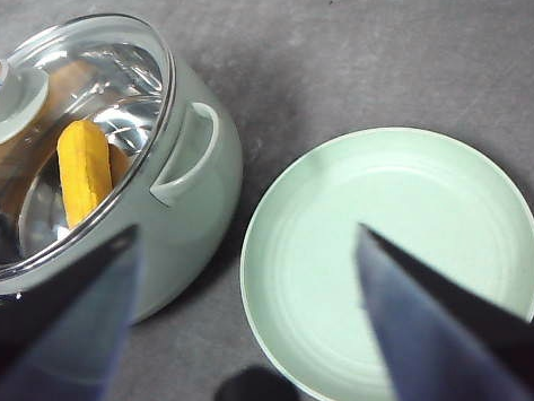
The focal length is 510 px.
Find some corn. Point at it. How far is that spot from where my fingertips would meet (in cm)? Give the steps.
Where the fingertips would meet: at (249, 236), depth ≈ 13.4 cm
Corn: at (84, 171), depth ≈ 42.1 cm
Forward = object depth - fingertip depth = 42.1 - 13.4 = 28.7 cm
Right of the fingertips ≈ -13.7 cm
Down from the fingertips ≈ 0.1 cm
Distance = √(forward² + right² + down²) = √(28.7² + (-13.7)² + 0.1²) = 31.8 cm
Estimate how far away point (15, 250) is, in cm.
45.2
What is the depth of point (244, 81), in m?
0.533
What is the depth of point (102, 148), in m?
0.456
